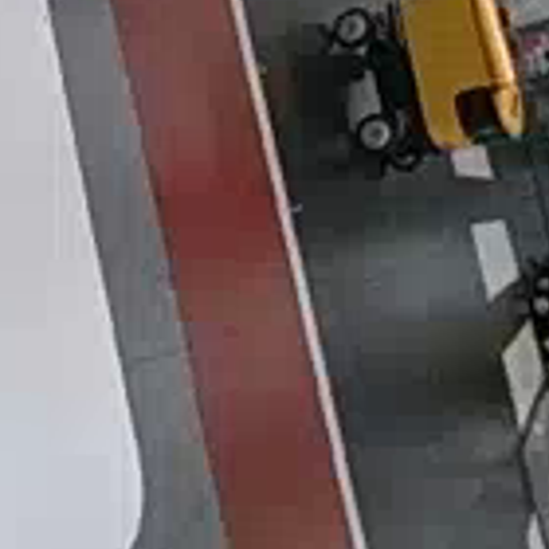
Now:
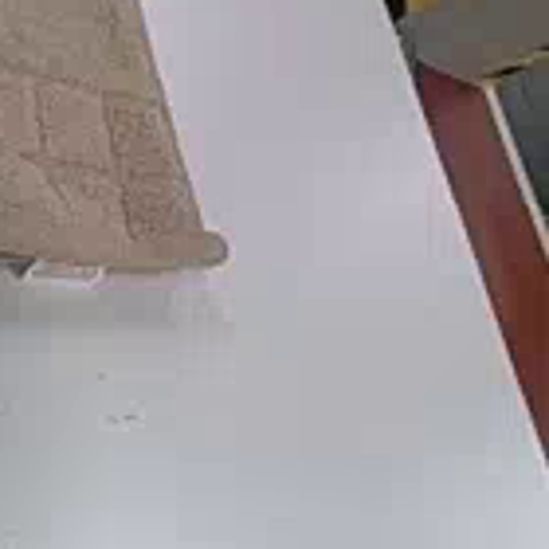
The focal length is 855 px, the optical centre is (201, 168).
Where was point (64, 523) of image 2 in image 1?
out of view
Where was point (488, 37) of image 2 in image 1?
out of view
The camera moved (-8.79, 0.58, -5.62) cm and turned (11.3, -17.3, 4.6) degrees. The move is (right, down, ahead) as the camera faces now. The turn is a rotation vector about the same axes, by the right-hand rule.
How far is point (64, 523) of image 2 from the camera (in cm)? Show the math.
Same point in image 1: out of view, so can't triangulate
Estimated depth ≈ 22.4 cm
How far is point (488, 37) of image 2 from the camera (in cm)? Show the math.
Same point in image 1: out of view, so can't triangulate
Estimated depth ≈ 263.5 cm
